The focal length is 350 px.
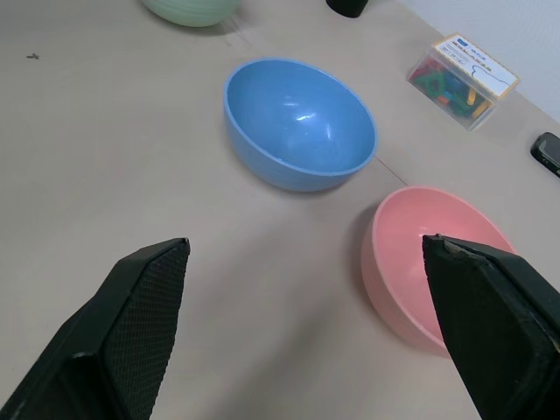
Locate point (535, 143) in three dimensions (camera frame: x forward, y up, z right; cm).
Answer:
(48.8, 9.5, 37.2)

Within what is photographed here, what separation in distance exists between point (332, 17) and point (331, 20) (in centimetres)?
1.3

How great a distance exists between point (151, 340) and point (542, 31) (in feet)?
2.456

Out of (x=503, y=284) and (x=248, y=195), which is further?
(x=248, y=195)

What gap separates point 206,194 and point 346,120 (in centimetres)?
15.1

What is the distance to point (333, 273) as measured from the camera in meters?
0.273

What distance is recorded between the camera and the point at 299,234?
0.282m

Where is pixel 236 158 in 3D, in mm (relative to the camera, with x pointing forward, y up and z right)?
(303, 45, -34)

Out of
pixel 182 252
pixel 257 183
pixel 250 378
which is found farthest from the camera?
pixel 257 183

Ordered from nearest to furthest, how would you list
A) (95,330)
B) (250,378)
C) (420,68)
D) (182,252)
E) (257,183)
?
(95,330), (182,252), (250,378), (257,183), (420,68)

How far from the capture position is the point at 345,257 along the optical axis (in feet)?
0.932

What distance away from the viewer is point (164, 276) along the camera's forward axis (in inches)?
3.26

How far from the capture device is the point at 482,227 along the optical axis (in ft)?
0.962

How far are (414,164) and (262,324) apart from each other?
0.259m

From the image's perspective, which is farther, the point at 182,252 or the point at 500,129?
the point at 500,129

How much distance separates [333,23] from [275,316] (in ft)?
1.465

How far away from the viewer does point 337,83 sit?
12.68 inches

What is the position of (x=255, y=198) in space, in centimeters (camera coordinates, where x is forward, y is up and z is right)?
(28.7, 1.0, -1.6)

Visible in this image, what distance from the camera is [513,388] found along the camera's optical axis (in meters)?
0.062

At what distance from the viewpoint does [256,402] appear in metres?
0.210

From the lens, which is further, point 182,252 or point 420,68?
point 420,68

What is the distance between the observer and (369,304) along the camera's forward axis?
268 millimetres

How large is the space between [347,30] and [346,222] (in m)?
0.346
